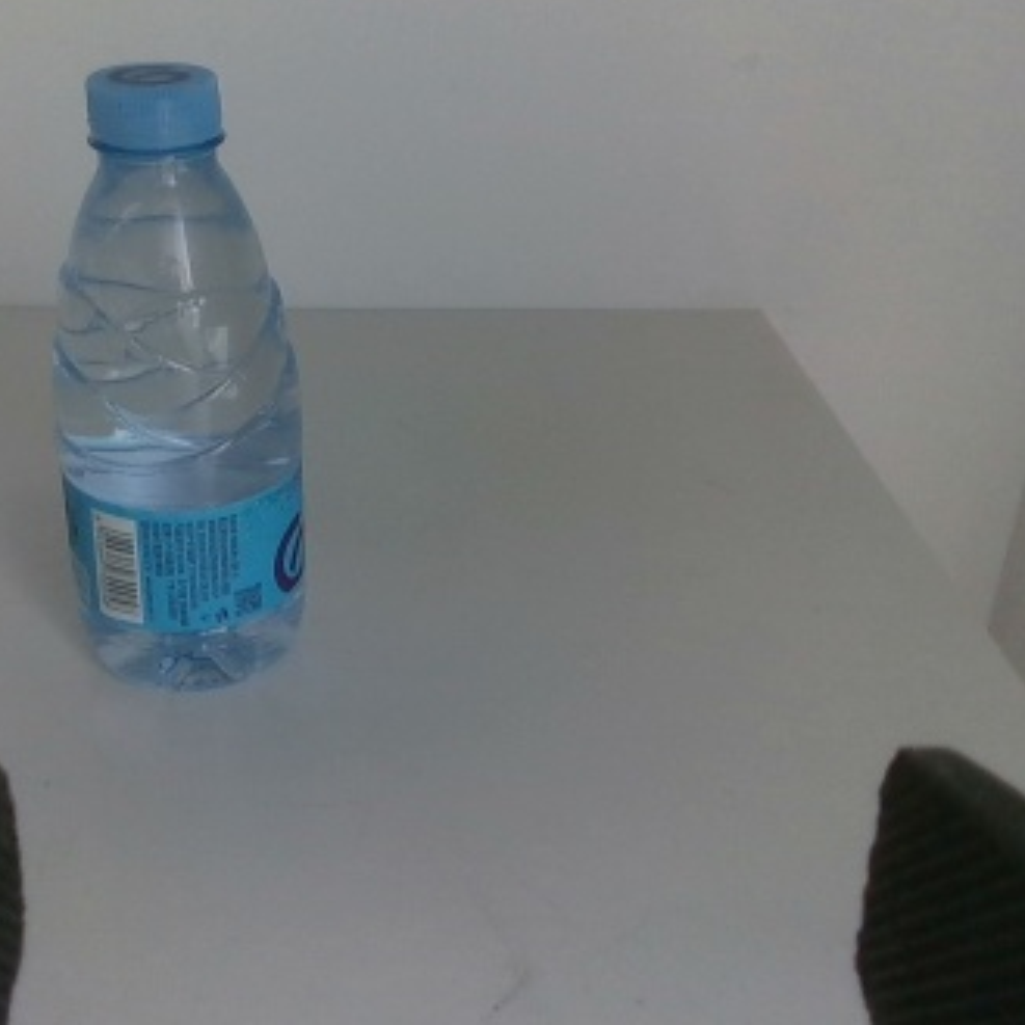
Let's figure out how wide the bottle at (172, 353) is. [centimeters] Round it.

6 cm

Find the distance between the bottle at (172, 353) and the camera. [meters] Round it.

0.35 m

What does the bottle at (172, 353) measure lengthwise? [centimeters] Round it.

17 cm

